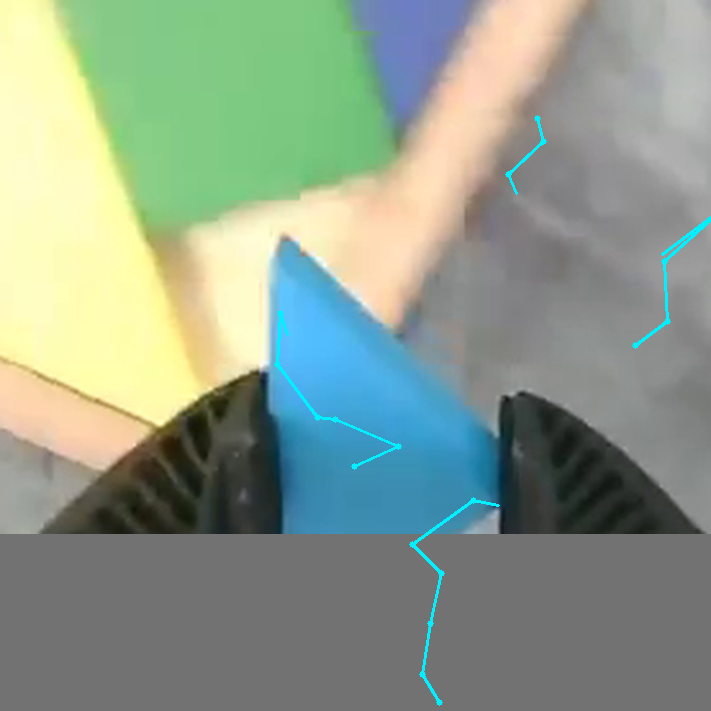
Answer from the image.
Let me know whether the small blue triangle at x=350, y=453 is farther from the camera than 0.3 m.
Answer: Nope
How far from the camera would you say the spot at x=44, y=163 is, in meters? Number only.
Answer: 0.160
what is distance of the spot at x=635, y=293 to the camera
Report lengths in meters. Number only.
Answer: 0.175
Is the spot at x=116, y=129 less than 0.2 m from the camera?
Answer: Yep
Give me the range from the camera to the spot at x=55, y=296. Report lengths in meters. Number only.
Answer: 0.164
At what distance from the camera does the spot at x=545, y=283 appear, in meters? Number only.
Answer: 0.174
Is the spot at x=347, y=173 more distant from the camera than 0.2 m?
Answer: Nope
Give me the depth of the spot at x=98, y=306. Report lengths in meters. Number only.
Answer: 0.165
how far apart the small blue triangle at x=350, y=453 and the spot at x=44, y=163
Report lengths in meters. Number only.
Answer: 0.065
